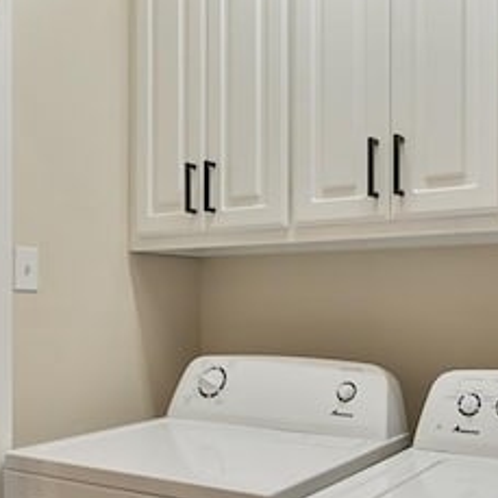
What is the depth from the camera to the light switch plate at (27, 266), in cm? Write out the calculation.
Edges: (27, 245), (25, 292)
Real size across the view ≈ 12.0 cm
Size in the image = √((27 - 25)² + (292 - 245)²) = 47 px
Focal length ≈ 680 px
Depth = focal length × real size / size in the image = 680 × 12.0 / 47 = 173.6 cm
